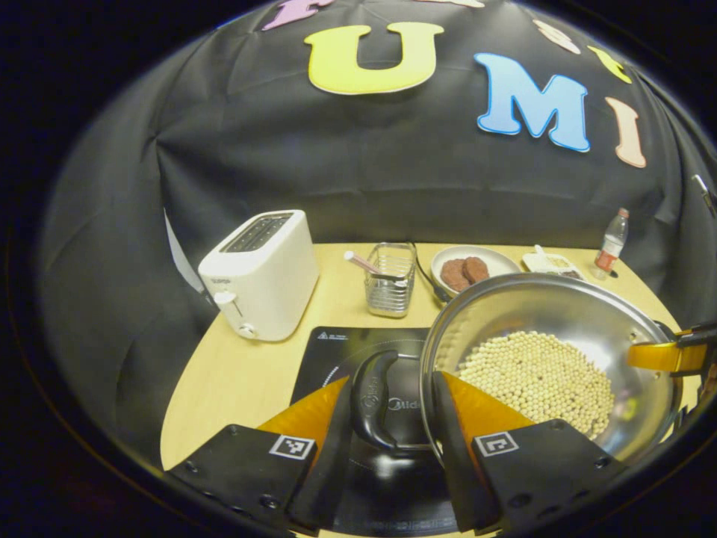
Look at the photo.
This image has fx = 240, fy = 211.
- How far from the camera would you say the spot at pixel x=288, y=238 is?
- 37.6 cm.
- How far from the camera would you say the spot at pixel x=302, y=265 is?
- 43.0 cm.
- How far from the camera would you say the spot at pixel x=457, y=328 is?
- 18.2 cm.
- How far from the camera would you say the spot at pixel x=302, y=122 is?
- 44.1 cm.
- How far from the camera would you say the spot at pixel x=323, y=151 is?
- 48.8 cm.
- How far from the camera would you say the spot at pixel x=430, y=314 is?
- 41.5 cm.
